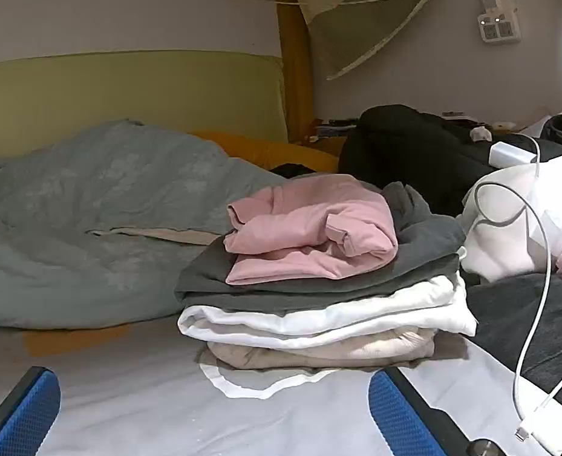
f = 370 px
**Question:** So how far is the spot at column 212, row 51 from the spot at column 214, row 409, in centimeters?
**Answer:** Straight line: 111.9 cm.

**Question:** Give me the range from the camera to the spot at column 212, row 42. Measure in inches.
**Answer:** I'd estimate 43.0 in.

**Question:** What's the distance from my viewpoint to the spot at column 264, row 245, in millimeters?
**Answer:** I'd say 289 mm.

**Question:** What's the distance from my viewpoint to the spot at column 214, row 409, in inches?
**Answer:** Looks like 9.6 in.

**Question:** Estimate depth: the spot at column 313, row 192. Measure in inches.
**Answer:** Roughly 15.1 in.

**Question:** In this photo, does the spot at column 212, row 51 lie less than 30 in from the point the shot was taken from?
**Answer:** Nope

